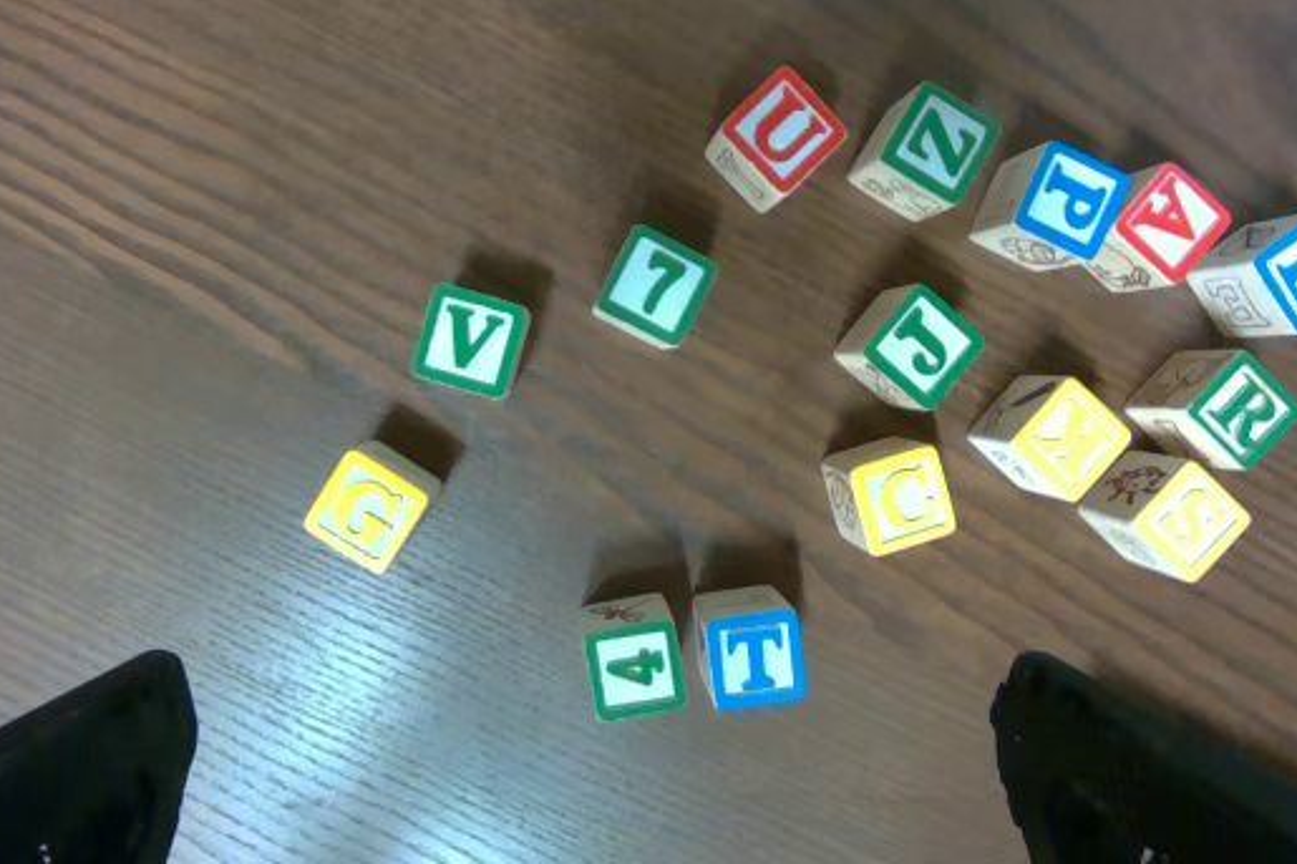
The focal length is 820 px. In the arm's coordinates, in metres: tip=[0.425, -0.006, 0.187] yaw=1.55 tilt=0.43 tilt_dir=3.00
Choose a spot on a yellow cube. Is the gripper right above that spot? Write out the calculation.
Yellow cube: at (376, 494)
Spot straight below the gripper: (553, 489)
Offset right in the image ≈ -0.056 m
Offset up in the image ≈ 0.002 m
Image right, in the arm's axes = (cos(yaw), sin(yaw)) = (cos(1.55), sin(1.55)) = (0.021, 1.000)
Image up, in the arm's axes = (-sin(yaw), cos(yaw)) = (-1.000, 0.021)
Move = offset right · image right + offset up · image up = -0.056 · (0.021, 1.000) + 0.002 · (-1.000, 0.021) = (-0.003, -0.056) m
New position = tip + move = (0.425, -0.006) + (-0.003, -0.056) = (0.422, -0.062) m
Distance to move = √((-0.003)² + (-0.056)²) = 0.056 m
Lined up (within 0.02 m)? 0.056 ≥ 0.02, so no
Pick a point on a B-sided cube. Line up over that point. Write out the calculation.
B-sided cube: at (910, 348)
Spot straight below the gripper: (553, 489)
Offset right in the image ≈ 0.112 m
Offset up in the image ≈ 0.050 m
Image right, in the arm's axes = (cos(yaw), sin(yaw)) = (cos(1.55), sin(1.55)) = (0.021, 1.000)
Image up, in the arm's axes = (-sin(yaw), cos(yaw)) = (-1.000, 0.021)
Move = offset right · image right + offset up · image up = 0.112 · (0.021, 1.000) + 0.050 · (-1.000, 0.021) = (-0.048, 0.113) m
New position = tip + move = (0.425, -0.006) + (-0.048, 0.113) = (0.377, 0.107) m
Distance to move = √((-0.048)² + 0.113²) = 0.123 m
Lined up before the move (within 0.02 m)? 0.123 ≥ 0.02, so no
